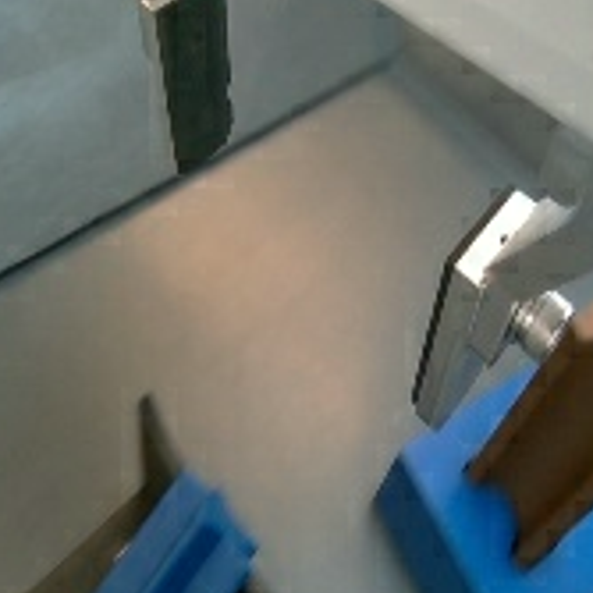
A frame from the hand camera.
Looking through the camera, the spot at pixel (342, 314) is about 0.405 metres away.
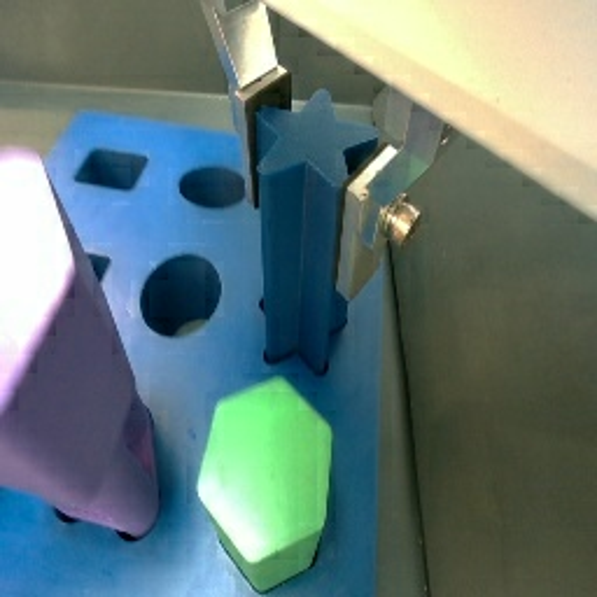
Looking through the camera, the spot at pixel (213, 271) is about 0.209 metres away.
